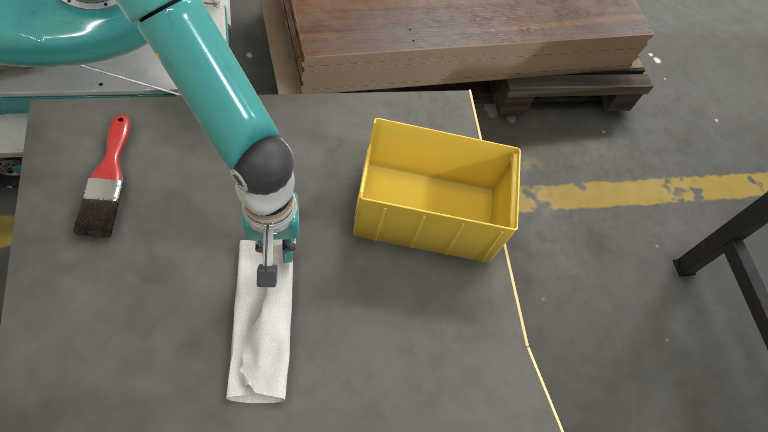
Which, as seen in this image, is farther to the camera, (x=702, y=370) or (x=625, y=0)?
(x=625, y=0)

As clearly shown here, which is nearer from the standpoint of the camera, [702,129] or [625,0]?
[625,0]

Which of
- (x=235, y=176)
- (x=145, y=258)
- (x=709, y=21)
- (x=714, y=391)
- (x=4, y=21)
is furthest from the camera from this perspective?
(x=709, y=21)

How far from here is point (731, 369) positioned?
1.463 metres

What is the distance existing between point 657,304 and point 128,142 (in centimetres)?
123.5

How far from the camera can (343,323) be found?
0.930 meters

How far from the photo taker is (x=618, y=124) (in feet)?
5.848

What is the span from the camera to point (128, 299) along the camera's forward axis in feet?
2.944

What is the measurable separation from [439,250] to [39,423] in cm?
60.5

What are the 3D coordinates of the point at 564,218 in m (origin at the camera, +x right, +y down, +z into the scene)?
(0.461, 0.006, 1.596)

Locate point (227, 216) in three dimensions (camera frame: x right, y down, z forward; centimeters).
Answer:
(-24.7, 0.1, 98.5)

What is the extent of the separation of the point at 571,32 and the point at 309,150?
835 millimetres

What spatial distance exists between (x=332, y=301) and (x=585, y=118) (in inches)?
44.44

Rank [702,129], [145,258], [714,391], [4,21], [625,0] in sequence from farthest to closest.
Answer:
[702,129] > [625,0] > [714,391] > [4,21] > [145,258]

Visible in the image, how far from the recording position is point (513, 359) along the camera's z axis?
94.5 centimetres

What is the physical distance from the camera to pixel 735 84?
1941mm

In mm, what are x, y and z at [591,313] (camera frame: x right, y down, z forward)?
(490, 230, 1477)

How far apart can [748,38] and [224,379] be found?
202.5 centimetres

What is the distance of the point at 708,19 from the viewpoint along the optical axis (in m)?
2.074

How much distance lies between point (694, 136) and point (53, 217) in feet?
5.438

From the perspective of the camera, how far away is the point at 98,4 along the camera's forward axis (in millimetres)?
1028

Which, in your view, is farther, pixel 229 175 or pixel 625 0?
pixel 625 0

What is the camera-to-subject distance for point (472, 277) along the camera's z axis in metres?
1.001
